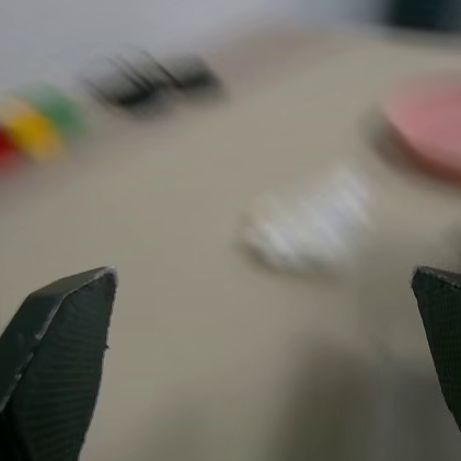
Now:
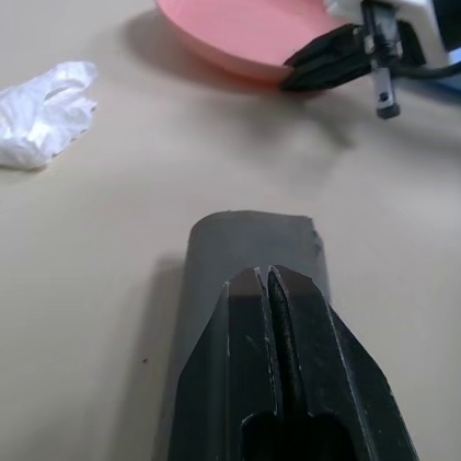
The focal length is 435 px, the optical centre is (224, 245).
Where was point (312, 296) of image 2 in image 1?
on the gripper
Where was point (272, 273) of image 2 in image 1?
on the gripper
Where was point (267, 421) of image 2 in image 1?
on the gripper
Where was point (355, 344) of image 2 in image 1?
on the gripper
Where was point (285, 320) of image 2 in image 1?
on the gripper
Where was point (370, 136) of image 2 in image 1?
out of view
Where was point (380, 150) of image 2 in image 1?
out of view
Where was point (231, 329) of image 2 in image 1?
on the gripper
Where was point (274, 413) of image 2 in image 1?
on the gripper
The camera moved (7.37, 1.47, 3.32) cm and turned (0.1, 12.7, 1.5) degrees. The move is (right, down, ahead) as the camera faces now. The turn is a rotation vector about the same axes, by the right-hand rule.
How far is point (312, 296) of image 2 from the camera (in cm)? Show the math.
In image 1: it moves with the camera, so can't triangulate
Estimated depth: about 7.5 cm
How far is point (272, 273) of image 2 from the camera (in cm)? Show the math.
In image 1: it moves with the camera, so can't triangulate
Estimated depth: about 8.4 cm
